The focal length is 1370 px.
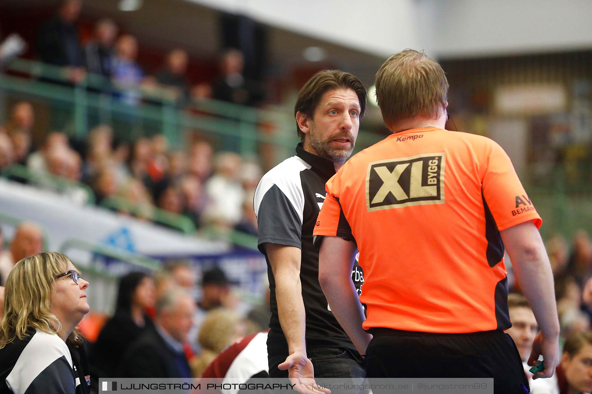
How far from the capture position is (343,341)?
18.1ft

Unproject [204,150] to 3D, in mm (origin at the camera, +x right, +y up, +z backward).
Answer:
(-1429, 731, -21391)

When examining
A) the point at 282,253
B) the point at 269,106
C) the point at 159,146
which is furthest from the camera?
the point at 269,106

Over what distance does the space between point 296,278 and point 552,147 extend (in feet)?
97.1

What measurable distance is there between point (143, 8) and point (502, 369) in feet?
77.6

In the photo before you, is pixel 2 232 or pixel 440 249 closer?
pixel 440 249

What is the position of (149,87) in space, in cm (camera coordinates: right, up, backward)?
(-230, 172, -2153)

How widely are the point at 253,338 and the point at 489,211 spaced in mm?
3635

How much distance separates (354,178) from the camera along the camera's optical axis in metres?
4.71

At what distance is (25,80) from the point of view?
17.6 m

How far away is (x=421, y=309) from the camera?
14.3ft

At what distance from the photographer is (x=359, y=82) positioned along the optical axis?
5977mm

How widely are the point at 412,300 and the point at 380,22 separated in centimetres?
2830

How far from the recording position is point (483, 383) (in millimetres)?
4211

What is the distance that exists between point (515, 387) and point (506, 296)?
1.10ft

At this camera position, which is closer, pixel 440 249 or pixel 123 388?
pixel 440 249

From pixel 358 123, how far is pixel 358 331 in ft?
4.04

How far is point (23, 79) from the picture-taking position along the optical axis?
17.6 metres

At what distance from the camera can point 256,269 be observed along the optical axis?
16734mm

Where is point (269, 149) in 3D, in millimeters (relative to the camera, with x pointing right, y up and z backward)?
(-433, 776, -22391)

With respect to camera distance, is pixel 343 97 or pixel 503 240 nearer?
pixel 503 240

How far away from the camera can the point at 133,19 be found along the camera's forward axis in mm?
28812

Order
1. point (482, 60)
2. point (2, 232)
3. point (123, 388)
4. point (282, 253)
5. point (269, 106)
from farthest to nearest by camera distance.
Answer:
1. point (482, 60)
2. point (269, 106)
3. point (2, 232)
4. point (123, 388)
5. point (282, 253)
